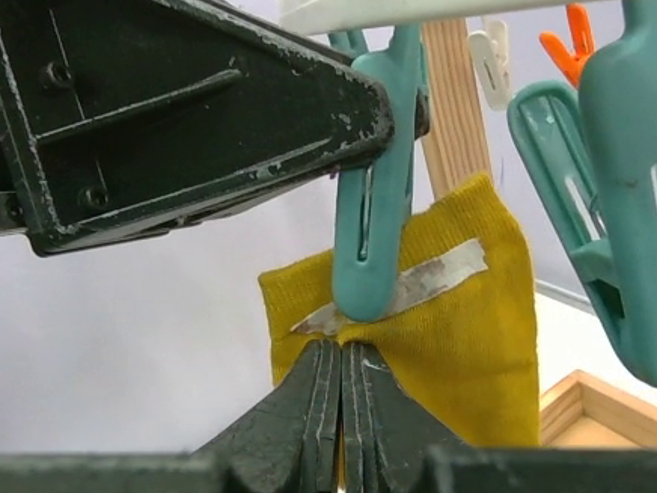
Input: The yellow sock at (463, 321) is further than the free teal clip at (636, 216) by how much (centimetres)?
Output: 5.8
Input: closer one? point (315, 335) / point (330, 196)
Output: point (315, 335)
Input: Determine whether point (268, 425) or point (199, 168) is closer to the camera.
Output: point (268, 425)
Input: If I drew a straight line from the yellow sock at (463, 321) to the free teal clip at (636, 216), how long would it be (centimetres)?
Output: 6.4
Input: Between point (148, 427) and point (237, 121), which is at greater depth?
Output: point (148, 427)
Input: Is point (95, 193) more distant from the camera than 30 cm? Yes or no?
Output: No
